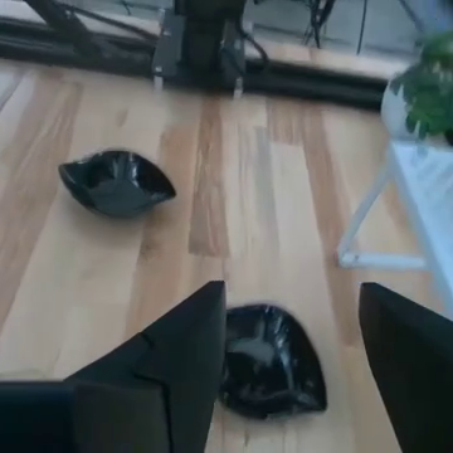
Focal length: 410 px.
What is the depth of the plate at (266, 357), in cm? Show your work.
True span ≈ 8.1 cm
Edge pixels: (273, 306), (273, 417)
Span in the image = 417 − 306 = 111 px
Distance = focal length × true span ÷ span in the image = 410 × 8.1 ÷ 111 = 29.9 cm
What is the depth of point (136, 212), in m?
0.383
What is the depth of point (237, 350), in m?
0.303
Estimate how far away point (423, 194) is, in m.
0.278
